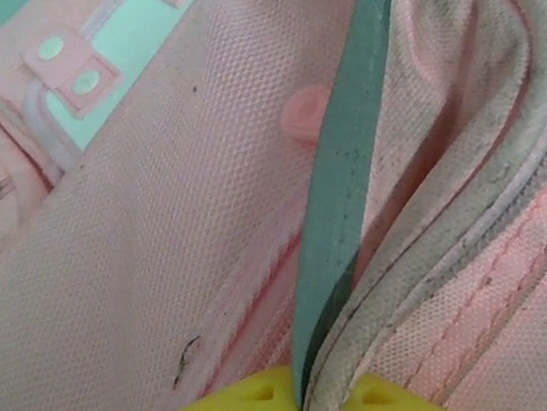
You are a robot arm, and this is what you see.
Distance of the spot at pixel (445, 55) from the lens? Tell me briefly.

About 0.109 m from the camera.

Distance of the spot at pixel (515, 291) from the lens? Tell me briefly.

About 0.104 m from the camera.

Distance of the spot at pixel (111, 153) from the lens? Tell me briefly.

About 0.172 m from the camera.

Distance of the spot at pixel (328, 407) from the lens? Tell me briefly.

About 0.075 m from the camera.

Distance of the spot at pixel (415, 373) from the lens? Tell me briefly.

About 0.096 m from the camera.

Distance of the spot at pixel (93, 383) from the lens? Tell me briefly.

About 0.143 m from the camera.

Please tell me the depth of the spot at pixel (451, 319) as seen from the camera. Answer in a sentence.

It's roughly 0.098 m from the lens.

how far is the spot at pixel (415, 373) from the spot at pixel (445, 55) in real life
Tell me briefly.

Roughly 0.065 m.

